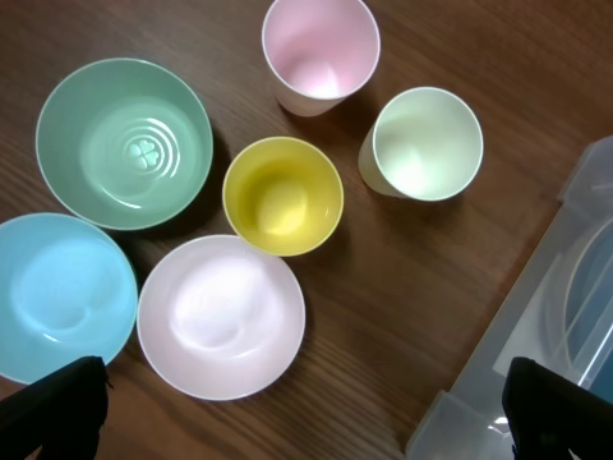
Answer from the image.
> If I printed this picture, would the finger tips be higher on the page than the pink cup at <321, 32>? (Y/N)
N
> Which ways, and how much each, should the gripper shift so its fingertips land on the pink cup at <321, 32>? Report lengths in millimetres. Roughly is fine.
10 millimetres to the right / 69 millimetres up / 281 millimetres forward
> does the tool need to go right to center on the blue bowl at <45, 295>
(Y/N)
N
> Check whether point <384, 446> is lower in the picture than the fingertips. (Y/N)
Y
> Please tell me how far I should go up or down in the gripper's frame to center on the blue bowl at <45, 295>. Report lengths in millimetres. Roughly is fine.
117 millimetres down
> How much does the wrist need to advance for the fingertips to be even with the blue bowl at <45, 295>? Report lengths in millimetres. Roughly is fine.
roughly 198 millimetres
